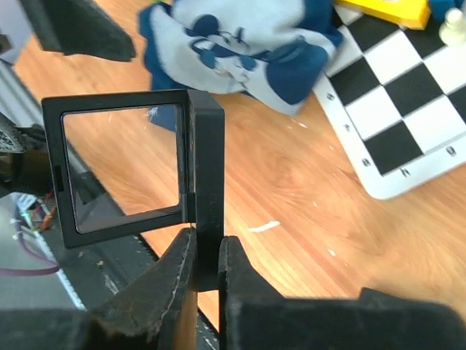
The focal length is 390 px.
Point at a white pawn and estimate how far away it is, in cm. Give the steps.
Position in the image: (455, 27)
Endpoints: (455, 8), (455, 44)
Size in pixels = 44 - 8 = 36 px
Actual size ≈ 2.8 cm
Depth = focal length × actual size / size in pixels = 390 × 2.8 / 36 = 30.3 cm
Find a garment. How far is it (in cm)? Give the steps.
Position in the image: (245, 38)
Endpoints: (146, 45), (338, 45)
Size in pixels = 338 - 146 = 192 px
Actual size ≈ 19.0 cm
Depth = focal length × actual size / size in pixels = 390 × 19.0 / 192 = 38.6 cm
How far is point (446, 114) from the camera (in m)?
0.32
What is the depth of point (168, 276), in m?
0.10
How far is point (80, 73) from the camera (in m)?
0.57
